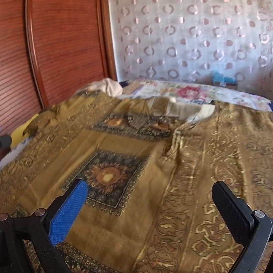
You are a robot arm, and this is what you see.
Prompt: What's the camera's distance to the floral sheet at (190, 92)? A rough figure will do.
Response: 45 inches

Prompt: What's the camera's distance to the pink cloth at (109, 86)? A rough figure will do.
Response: 18 inches

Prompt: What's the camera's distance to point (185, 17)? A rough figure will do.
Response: 55 inches

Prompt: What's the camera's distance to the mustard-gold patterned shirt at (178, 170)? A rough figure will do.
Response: 8 inches

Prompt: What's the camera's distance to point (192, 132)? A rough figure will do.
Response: 10 inches

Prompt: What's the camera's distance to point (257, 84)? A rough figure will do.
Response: 57 inches

